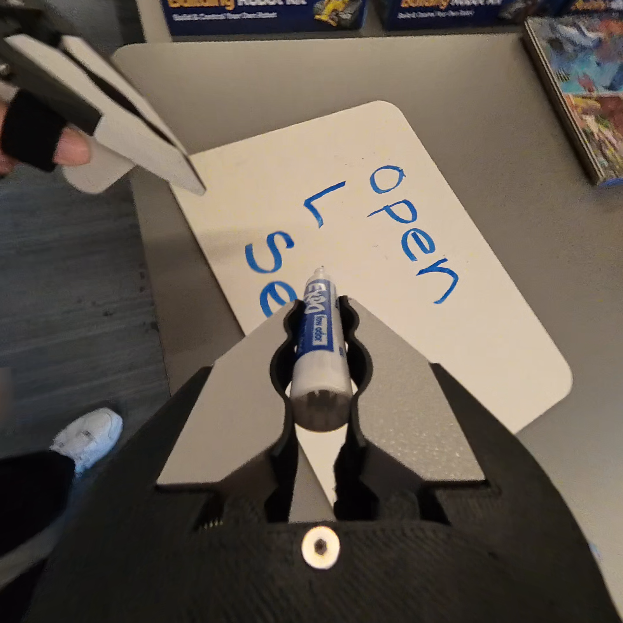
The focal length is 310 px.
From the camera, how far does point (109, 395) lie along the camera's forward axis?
89.5 cm

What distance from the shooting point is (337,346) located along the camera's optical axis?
10.0 cm

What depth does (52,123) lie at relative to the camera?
6.98 inches

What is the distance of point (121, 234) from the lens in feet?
3.420

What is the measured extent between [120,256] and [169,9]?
2.691ft

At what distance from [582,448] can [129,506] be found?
0.320 m

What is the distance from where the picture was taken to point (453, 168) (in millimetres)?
307

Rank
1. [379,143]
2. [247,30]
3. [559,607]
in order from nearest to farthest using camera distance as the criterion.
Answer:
[559,607], [379,143], [247,30]

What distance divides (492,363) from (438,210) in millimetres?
145

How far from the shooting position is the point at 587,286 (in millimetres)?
285

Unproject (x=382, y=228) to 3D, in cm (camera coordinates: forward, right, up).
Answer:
(27.6, 6.3, 7.1)

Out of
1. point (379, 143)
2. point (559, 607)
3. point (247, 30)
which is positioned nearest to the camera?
point (559, 607)

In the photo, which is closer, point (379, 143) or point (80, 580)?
point (80, 580)

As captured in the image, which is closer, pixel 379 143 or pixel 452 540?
pixel 452 540

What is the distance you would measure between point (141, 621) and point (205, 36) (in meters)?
0.488

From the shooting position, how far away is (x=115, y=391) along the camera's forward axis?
90.0cm

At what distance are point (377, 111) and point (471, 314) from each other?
0.710ft

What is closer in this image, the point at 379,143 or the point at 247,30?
the point at 379,143

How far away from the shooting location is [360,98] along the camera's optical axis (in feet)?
1.046

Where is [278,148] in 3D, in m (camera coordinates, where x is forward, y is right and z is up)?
(0.289, -0.027, 0.143)

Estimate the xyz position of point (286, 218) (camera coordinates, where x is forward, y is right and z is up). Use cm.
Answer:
(26.8, -1.9, 7.6)

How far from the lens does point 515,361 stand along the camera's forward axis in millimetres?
253

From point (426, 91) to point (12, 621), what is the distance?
80.9 cm
